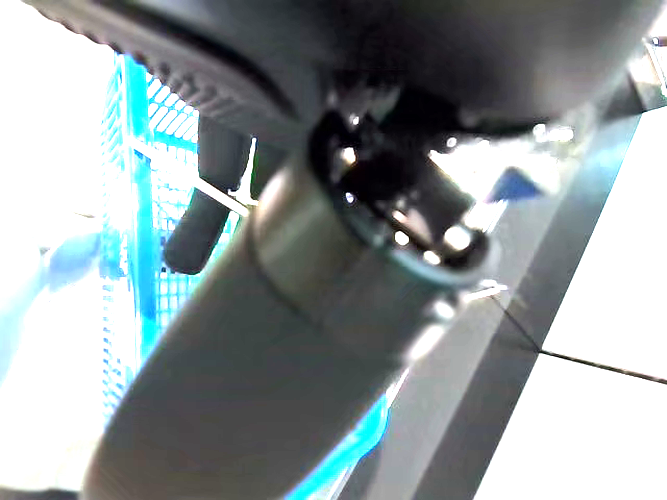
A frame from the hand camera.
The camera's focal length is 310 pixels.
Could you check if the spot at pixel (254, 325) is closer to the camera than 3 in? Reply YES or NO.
YES
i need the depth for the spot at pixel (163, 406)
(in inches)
The spot at pixel (163, 406) lies at roughly 2.1 in from the camera.
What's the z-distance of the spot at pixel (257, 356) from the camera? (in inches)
In this image, the depth of the spot at pixel (257, 356) is roughly 2.0 in.
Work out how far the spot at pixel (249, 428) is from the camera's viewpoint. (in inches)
From where the picture was taken, the spot at pixel (249, 428) is about 2.1 in away.
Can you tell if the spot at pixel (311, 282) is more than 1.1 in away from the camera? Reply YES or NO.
YES
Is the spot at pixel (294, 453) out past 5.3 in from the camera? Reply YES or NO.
NO
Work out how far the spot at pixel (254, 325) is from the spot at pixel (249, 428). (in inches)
The distance separating the spot at pixel (254, 325) and the spot at pixel (249, 428) is roughly 0.7 in.
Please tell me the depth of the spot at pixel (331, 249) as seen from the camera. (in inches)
From the viewpoint of this photo, the spot at pixel (331, 249) is 1.8 in away.
